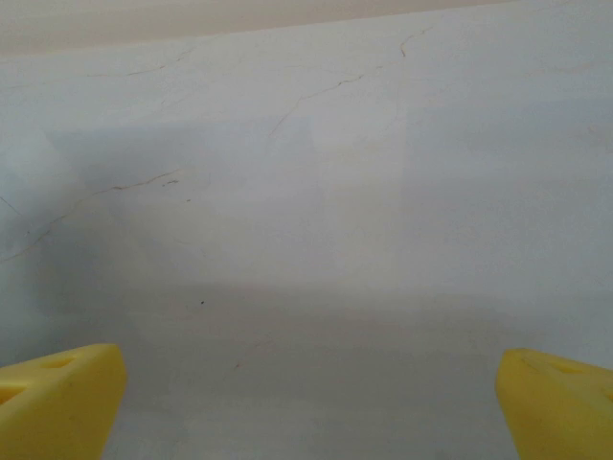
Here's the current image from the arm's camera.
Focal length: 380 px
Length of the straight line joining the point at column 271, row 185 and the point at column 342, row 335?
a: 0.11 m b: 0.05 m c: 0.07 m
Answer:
a
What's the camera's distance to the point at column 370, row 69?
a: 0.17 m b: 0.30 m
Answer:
b
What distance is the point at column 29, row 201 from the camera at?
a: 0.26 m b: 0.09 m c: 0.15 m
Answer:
a
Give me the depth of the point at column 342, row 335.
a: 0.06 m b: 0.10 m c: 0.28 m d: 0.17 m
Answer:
d
